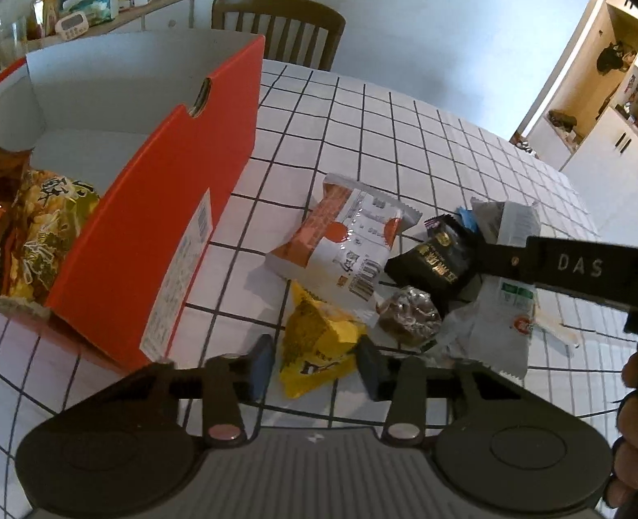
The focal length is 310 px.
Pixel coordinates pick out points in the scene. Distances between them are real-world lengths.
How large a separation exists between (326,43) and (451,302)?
0.837 meters

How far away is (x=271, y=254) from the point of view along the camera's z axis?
7.20 inches

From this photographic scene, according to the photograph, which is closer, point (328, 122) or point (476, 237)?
point (476, 237)

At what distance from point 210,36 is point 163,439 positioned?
9.18 inches

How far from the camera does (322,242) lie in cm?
17.8

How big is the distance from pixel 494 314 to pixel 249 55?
213 mm

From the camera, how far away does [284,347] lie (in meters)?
0.156

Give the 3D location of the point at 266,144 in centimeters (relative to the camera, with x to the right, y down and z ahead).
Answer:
(-4.7, -10.3, 26.0)

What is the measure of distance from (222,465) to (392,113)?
38.8 cm

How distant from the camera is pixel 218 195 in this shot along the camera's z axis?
0.185 m

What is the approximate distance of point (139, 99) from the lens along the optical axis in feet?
0.676

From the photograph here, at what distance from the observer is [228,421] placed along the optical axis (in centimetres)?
6.1

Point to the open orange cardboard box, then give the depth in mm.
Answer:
(155,225), 106 mm

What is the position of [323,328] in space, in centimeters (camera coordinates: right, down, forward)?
(0.2, 3.1, 13.6)

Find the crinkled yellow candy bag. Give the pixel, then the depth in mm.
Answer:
[318,348], 136 mm

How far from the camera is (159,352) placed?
0.430 ft

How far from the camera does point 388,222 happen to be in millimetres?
197

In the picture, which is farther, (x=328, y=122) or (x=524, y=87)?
(x=524, y=87)

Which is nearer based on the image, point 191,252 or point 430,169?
point 191,252
